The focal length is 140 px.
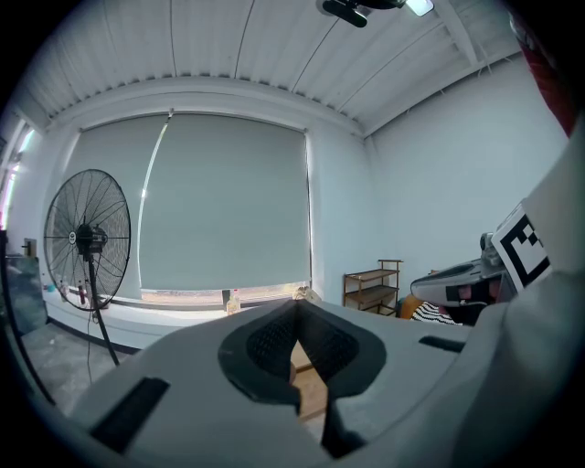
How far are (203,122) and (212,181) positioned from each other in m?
0.79

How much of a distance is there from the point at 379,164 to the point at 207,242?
2436 millimetres

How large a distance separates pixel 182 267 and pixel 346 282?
1672 mm

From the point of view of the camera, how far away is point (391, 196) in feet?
5.35

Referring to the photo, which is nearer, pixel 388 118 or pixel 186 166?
pixel 186 166

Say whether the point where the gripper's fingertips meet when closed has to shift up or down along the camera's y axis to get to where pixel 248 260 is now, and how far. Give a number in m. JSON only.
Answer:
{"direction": "down", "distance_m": 0.214}

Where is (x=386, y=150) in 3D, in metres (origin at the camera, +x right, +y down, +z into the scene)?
(1.371, -1.218, 1.630)

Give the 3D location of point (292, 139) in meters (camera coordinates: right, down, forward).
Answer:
(-0.001, -1.218, 1.596)

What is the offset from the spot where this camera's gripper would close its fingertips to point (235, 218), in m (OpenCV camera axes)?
(-0.555, -0.195, 1.140)

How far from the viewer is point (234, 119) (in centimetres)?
130.5

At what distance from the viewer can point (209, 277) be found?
43.69 inches

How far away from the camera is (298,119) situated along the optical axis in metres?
1.52

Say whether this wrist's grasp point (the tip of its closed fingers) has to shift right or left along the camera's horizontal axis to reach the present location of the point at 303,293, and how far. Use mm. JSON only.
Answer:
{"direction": "right", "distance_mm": 94}

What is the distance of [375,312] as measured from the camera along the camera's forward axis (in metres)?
1.56

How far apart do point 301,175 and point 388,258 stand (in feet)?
5.28

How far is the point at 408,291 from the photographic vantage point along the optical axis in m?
1.36

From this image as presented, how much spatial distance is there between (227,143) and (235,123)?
1.046 ft

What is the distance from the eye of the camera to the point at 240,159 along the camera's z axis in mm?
1311

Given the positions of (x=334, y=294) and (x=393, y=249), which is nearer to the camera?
(x=334, y=294)

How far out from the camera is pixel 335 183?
153.4 centimetres

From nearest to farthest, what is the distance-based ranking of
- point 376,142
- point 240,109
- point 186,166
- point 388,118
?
point 186,166, point 240,109, point 388,118, point 376,142

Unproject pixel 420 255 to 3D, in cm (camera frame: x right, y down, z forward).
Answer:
(149.9, 26.6, 126.9)

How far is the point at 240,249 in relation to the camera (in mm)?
1247

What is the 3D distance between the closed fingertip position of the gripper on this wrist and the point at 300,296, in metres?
1.36

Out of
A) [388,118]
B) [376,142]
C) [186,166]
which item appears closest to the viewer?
[186,166]

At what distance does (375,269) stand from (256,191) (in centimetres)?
178.3

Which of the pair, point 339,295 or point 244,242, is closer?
point 244,242
